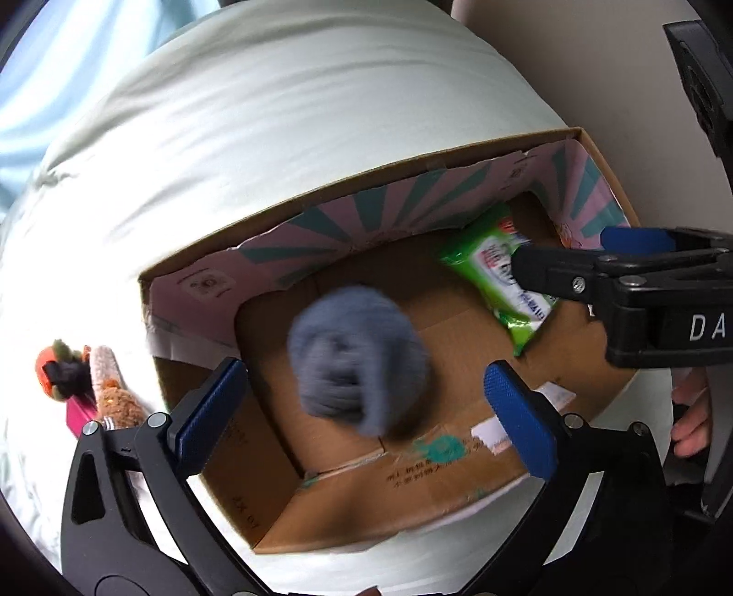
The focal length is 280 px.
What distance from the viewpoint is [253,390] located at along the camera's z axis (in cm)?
19.6

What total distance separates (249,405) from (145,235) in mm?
211

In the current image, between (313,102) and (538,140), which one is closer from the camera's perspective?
(538,140)

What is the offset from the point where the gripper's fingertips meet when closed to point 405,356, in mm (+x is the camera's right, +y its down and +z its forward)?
(22, 6, 25)

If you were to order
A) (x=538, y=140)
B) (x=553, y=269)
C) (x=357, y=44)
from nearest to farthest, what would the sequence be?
1. (x=553, y=269)
2. (x=538, y=140)
3. (x=357, y=44)

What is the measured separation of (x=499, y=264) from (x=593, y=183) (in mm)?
96

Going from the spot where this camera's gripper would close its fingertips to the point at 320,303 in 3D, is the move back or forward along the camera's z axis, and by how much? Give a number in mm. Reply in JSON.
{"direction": "forward", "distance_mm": 24}

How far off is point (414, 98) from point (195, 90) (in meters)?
0.289

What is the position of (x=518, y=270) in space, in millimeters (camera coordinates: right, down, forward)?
(57, -5, 94)

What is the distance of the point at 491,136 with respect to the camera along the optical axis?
246 mm

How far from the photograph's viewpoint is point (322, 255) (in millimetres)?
185

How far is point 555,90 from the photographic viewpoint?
0.341m

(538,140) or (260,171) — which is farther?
(260,171)

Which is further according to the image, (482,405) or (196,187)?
(196,187)

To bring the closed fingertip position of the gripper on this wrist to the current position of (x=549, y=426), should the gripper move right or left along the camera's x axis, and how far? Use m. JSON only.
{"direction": "right", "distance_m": 0.054}

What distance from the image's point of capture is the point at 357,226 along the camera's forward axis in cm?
16.9

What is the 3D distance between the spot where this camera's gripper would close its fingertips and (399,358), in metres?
0.029

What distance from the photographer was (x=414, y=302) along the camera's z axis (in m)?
0.210

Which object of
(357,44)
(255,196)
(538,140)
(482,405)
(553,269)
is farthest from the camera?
(357,44)

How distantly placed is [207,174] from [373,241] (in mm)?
191

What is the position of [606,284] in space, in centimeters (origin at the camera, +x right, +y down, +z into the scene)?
(6.9, 0.0, 5.9)

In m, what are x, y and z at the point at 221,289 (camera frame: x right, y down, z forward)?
(-0.094, 0.004, 0.167)

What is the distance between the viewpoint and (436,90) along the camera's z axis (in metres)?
0.257

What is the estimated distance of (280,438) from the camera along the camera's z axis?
19.1cm

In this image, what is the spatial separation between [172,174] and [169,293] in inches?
7.46

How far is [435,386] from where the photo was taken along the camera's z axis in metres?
0.201

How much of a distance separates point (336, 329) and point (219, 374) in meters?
0.066
